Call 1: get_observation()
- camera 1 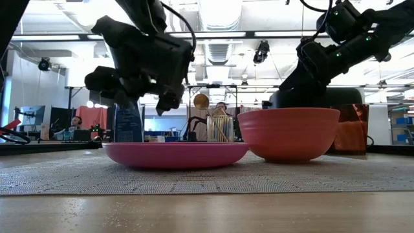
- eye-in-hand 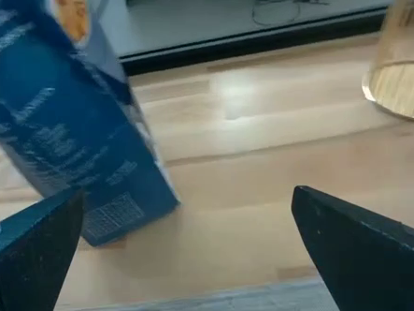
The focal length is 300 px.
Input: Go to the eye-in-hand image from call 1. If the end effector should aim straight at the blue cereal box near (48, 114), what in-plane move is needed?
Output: left: 5.7 cm; up: 2.5 cm
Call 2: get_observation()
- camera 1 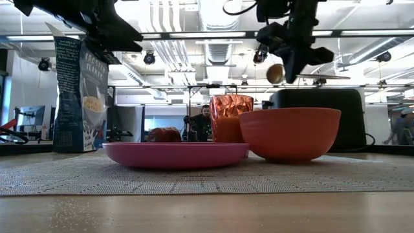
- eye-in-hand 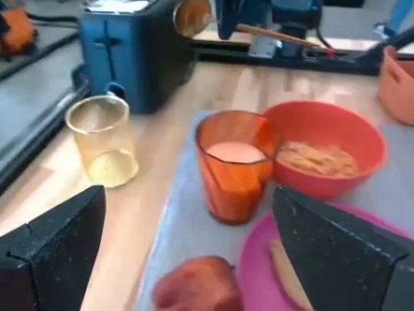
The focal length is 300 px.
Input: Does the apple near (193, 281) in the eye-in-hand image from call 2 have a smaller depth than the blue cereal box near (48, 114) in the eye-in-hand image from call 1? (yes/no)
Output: no
